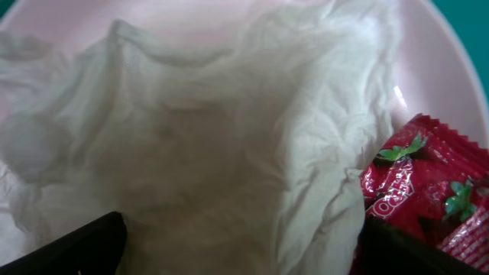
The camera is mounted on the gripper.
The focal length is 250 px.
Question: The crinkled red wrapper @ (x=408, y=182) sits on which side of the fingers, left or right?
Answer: Right.

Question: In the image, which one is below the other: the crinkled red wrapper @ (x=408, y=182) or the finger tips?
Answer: The finger tips.

